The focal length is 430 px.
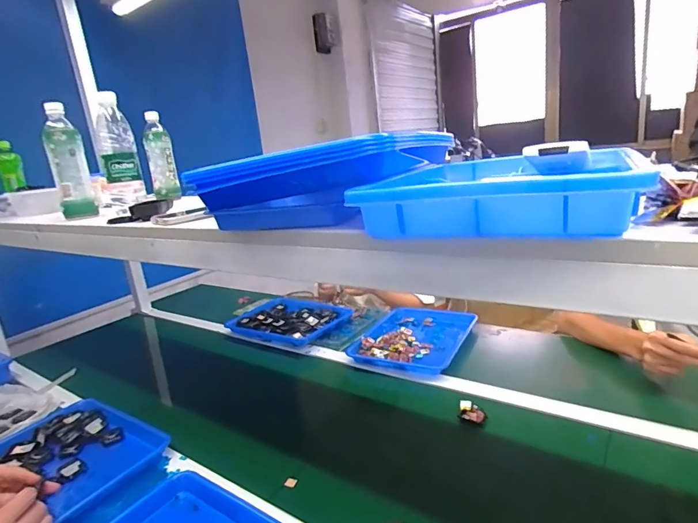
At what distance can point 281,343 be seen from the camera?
1130mm

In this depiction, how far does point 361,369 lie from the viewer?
0.980m

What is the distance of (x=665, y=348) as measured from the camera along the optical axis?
2.420ft

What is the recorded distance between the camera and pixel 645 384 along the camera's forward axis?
0.847 meters

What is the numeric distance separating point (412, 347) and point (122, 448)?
2.025 feet

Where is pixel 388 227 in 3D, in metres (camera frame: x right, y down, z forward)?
(0.033, -0.028, 0.355)

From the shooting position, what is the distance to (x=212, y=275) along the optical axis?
213.6cm

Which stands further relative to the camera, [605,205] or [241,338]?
[241,338]

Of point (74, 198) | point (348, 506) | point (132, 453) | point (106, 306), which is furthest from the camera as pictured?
point (106, 306)

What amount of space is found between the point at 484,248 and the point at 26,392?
1109 millimetres

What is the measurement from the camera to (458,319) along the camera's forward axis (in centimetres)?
114.1

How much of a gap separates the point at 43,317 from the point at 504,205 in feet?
6.464

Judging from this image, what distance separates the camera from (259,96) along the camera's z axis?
231.6 centimetres

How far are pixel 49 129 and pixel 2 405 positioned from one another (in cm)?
61.6

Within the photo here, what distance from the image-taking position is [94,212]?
0.878 m

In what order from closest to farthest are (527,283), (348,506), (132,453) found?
1. (527,283)
2. (348,506)
3. (132,453)

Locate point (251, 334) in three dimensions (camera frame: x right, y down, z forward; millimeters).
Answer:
(-266, 199, 1172)

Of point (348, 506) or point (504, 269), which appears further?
point (348, 506)

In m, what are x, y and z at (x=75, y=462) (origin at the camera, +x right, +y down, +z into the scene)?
(-0.475, 0.350, 0.746)

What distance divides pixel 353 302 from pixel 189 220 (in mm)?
895

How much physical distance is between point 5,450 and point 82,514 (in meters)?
0.275

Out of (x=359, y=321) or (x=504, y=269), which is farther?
(x=359, y=321)

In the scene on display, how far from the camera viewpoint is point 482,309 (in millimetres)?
2354
